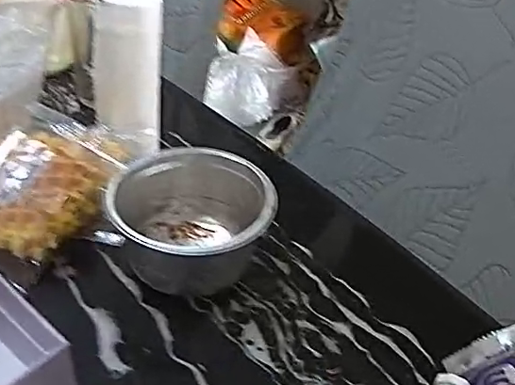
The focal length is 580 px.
The gripper's maximum opening is 7 centimeters. Is the steel bowl seen at (191, 212) too wide to go between the fingers?
=> yes
Up or down in the image: which way must the steel bowl seen at (191, 212) move to reach the white roll?
=> up
To sit in the horizontal centre of the image, should the white roll move right or left?
=> right
